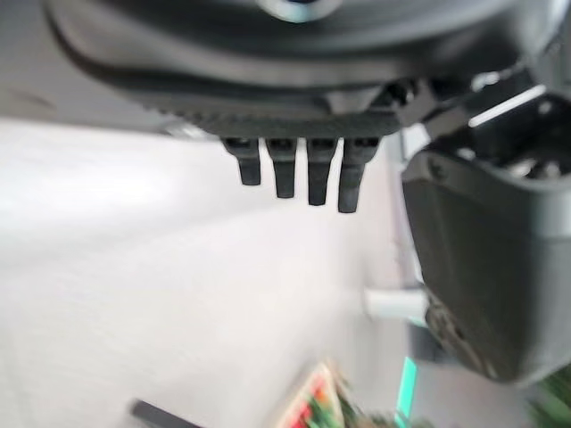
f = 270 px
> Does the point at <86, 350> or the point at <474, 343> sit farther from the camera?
the point at <86, 350>
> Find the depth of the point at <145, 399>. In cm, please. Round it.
roughly 64 cm
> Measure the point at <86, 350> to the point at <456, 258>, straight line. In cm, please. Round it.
roughly 72 cm
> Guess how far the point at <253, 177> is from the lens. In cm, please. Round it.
roughly 14 cm
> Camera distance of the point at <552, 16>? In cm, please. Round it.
roughly 4 cm
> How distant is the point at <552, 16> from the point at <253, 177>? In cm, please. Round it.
roughly 12 cm
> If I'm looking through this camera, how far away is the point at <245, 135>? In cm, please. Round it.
roughly 9 cm
